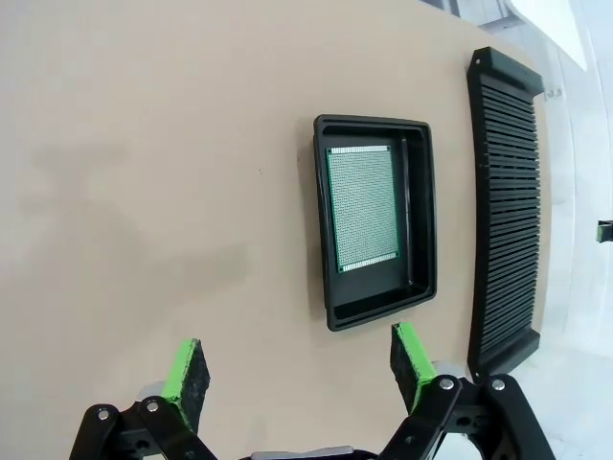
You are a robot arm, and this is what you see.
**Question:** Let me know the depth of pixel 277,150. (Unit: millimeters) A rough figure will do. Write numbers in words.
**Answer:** Two hundred eighty-four millimetres

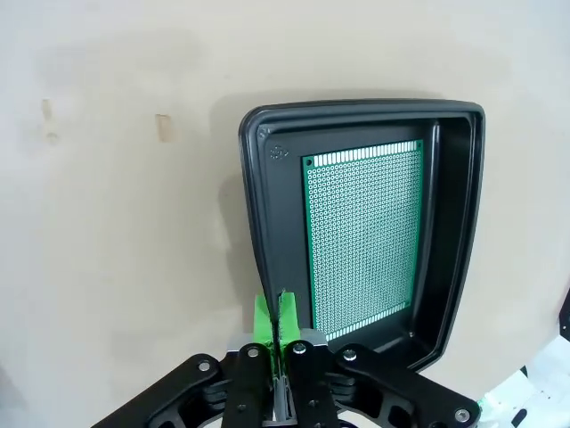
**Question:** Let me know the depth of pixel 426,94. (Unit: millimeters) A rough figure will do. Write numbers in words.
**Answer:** One hundred sixty-three millimetres

